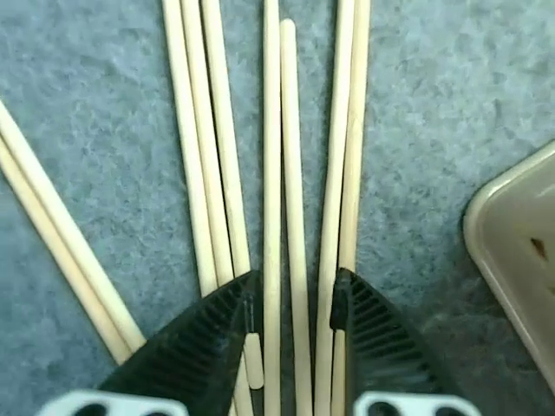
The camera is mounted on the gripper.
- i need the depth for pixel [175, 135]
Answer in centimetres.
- Around 13.4 cm
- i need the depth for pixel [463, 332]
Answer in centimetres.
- Around 14.3 cm
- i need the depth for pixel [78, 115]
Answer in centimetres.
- Around 13.1 cm
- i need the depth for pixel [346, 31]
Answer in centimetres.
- Around 13.3 cm
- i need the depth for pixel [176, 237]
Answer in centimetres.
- Around 13.4 cm
